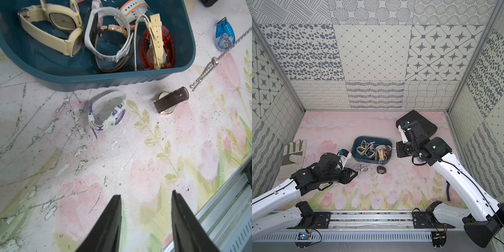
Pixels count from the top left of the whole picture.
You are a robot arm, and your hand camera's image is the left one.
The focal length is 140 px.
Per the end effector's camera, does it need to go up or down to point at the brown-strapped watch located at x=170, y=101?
up
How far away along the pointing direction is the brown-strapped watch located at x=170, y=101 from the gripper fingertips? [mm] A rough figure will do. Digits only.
157
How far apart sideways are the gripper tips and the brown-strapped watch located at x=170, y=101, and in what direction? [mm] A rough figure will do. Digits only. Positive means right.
+39
